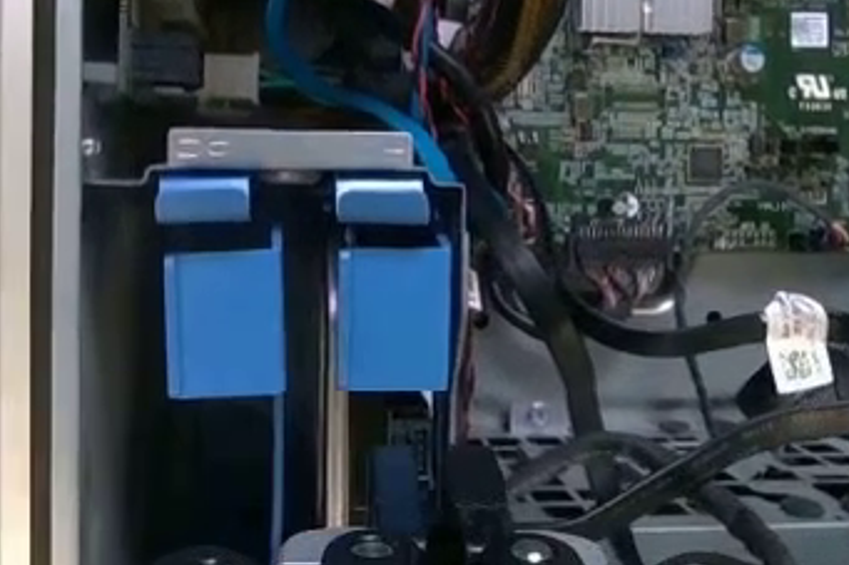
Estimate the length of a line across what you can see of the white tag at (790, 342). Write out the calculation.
Physical size ≈ 1.2 cm
Opposite edges: (767, 345), (826, 338)
Size in the image = √((826 − 767)² + (345 − 338)²) = 59 px
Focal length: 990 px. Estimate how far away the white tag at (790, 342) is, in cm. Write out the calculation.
Depth = focal length × physical size ÷ size in the image = 990 × 1.2 ÷ 59 = 20.1 cm
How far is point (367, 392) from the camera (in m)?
0.183
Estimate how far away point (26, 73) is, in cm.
32.6
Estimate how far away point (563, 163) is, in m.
0.318
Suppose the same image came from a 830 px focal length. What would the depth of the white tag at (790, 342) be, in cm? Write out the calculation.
Depth = focal length × physical size ÷ size in the image = 830 × 1.2 ÷ 59 = 16.9 cm
